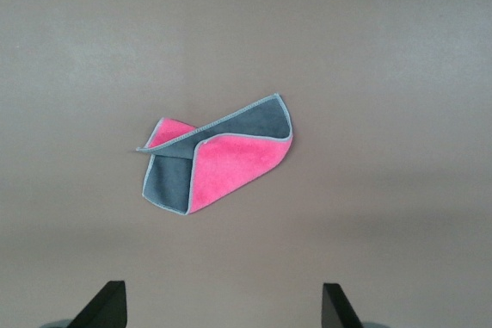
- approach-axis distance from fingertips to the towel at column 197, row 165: 14.5 inches
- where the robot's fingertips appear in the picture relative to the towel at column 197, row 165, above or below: Below
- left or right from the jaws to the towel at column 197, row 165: Left
